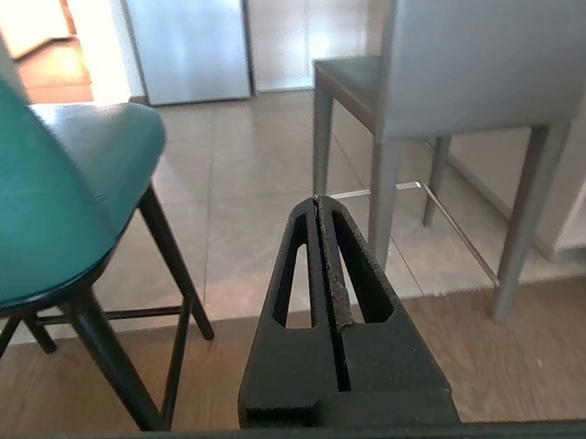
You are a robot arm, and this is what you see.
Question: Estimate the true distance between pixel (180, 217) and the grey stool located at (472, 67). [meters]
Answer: 1.113 m

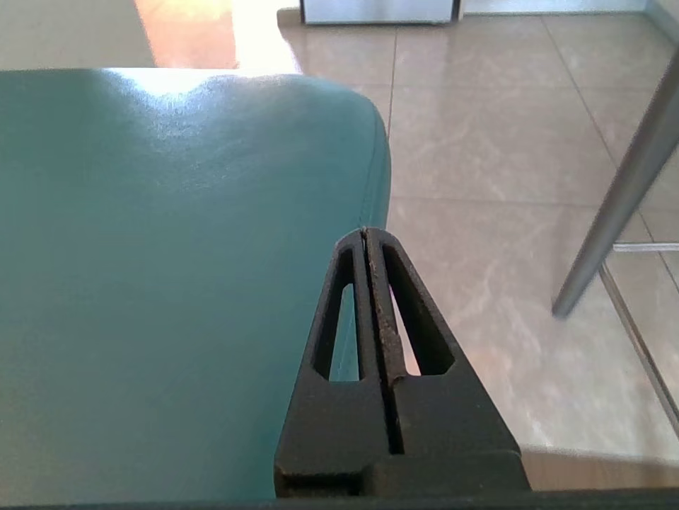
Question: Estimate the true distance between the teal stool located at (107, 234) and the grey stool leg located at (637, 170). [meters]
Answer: 0.694 m

